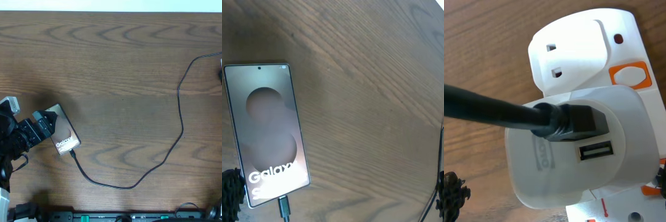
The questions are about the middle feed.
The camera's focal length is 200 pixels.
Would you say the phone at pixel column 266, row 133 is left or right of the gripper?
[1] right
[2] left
[2]
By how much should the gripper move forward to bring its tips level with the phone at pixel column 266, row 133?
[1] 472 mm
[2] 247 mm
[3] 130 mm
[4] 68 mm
[3]
